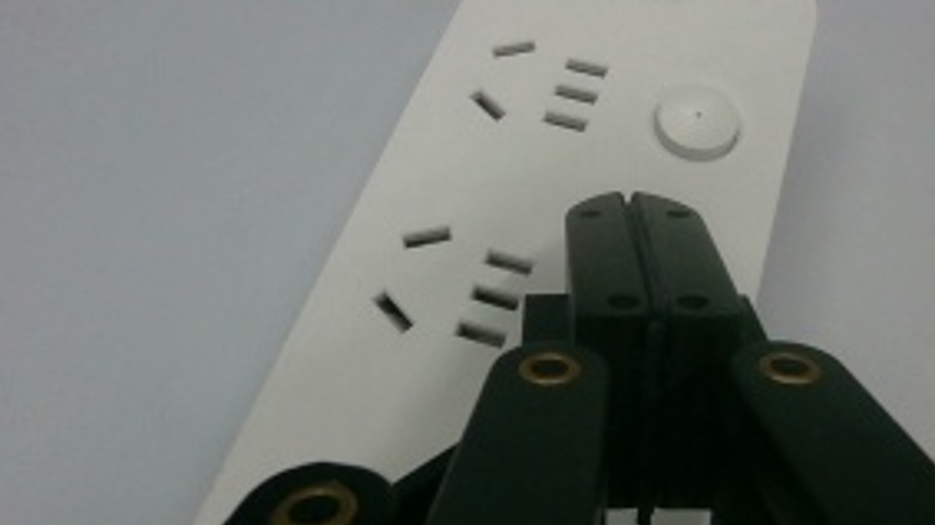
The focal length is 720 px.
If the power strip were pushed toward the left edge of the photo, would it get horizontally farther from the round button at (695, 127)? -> Yes
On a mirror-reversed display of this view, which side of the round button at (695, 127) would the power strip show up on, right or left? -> Right
